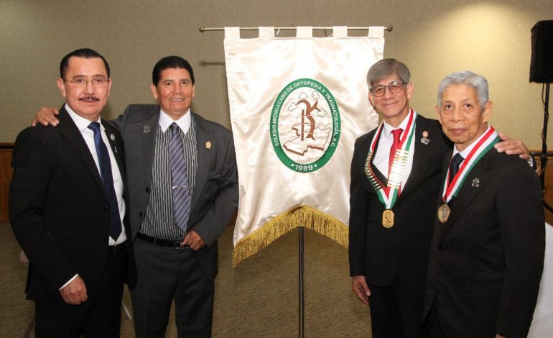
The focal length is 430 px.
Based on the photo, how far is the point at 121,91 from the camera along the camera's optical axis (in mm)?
6285

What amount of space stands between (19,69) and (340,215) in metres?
5.96

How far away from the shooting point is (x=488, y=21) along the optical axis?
238 inches

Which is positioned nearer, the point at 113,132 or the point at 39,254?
the point at 39,254

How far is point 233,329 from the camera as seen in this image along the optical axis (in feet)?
11.0

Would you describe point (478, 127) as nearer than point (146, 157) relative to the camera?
Yes

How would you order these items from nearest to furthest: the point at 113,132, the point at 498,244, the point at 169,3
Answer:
the point at 498,244, the point at 113,132, the point at 169,3

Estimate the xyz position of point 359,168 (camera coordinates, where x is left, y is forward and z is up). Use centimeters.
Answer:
(-44, 226, 0)

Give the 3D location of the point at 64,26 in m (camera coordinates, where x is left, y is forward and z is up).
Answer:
(3.12, 6.30, 2.11)

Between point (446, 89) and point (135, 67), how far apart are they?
5.46 meters

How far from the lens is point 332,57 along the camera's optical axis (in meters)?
2.68

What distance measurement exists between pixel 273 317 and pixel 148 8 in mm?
4735

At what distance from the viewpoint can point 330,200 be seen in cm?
274

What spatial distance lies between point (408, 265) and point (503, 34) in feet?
17.5

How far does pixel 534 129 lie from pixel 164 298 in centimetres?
598

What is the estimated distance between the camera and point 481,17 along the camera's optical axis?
606 centimetres

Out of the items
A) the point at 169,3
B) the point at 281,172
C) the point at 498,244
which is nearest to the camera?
the point at 498,244

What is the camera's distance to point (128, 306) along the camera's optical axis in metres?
3.83

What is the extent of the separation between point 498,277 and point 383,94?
99cm

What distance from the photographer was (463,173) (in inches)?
65.1

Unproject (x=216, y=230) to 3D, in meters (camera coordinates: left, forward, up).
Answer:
(0.34, 2.42, -0.35)

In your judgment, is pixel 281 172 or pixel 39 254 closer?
pixel 39 254

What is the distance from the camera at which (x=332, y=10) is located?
6.09 m
